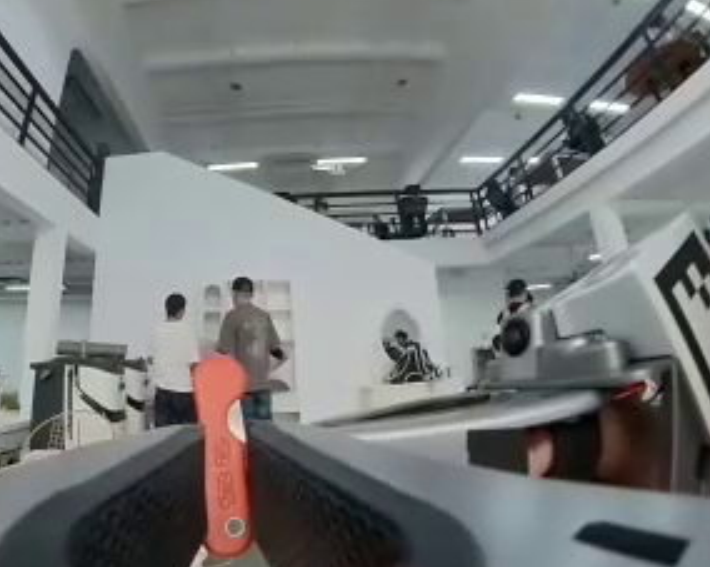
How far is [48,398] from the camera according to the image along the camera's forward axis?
2.054 m

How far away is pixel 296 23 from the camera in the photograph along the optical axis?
16.323ft

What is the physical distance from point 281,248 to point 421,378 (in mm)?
1959

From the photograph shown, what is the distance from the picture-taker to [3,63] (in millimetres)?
2011

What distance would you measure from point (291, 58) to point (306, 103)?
115.8cm

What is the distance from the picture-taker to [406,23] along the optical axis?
17.703 ft

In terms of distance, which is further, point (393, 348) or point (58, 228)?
point (393, 348)

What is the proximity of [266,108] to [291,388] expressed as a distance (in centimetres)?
533.4

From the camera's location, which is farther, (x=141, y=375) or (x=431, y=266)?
(x=431, y=266)

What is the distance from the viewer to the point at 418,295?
440.8 centimetres

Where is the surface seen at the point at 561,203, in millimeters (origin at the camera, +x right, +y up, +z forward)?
(2753, 985, 4984)

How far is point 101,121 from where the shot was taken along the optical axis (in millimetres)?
5030

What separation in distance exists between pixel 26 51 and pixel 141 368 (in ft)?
11.093

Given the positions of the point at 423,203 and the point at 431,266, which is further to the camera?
the point at 423,203

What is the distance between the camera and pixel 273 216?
162.66 inches

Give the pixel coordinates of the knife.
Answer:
(221,458)

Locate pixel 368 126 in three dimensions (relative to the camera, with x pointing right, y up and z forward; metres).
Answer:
(0.398, 3.215, 7.597)

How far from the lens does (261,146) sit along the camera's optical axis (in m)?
7.552
